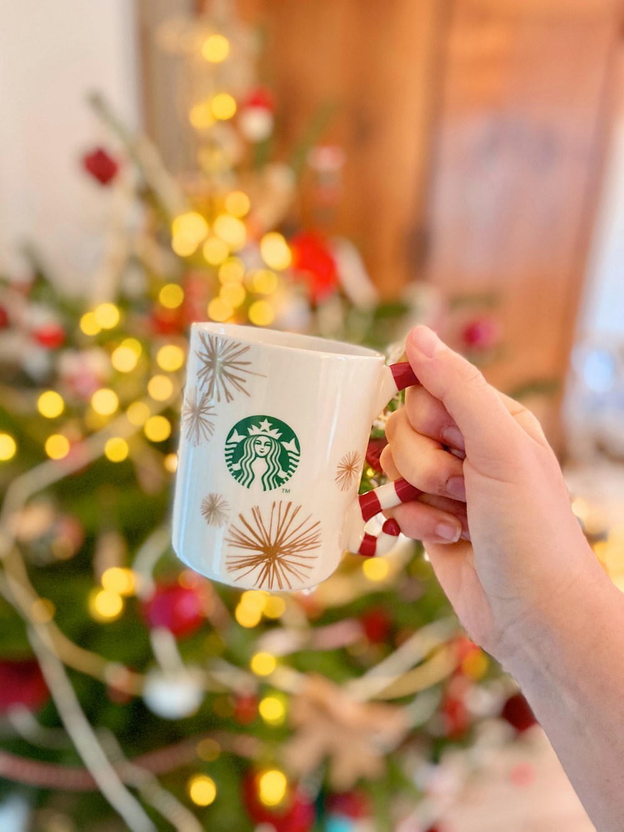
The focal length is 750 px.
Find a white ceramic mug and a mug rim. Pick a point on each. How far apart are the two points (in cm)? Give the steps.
White ceramic mug: pixel (278, 456), depth ≈ 28.2 cm
Mug rim: pixel (294, 336), depth ≈ 33.1 cm
Difference in the image plane ≈ 5.0 cm
Depth difference = 33.1 - 28.2 = 4.9 cm
Distance = √(difference in the image plane² + depth difference²) = √(5.0² + 4.9²) = 7.0 cm
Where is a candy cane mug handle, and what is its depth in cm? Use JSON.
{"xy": [385, 491], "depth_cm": 30.5}
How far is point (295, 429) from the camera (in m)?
0.28
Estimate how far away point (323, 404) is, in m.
0.28
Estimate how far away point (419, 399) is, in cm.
30.7
